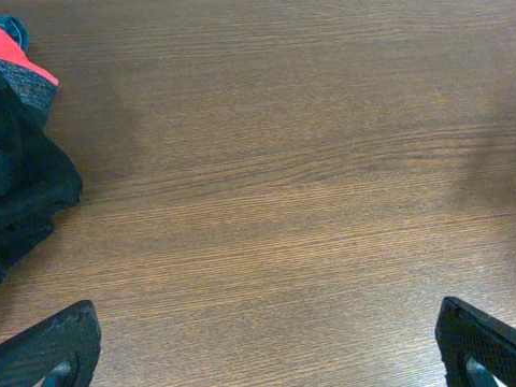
Prompt: How far ahead of the fingertips, along the approach axis, is the cloth at (3, 181)?
Response: 14.2 centimeters.

Prompt: left shift needed to align gripper with the cloth at (3, 181)?
Response: Yes.

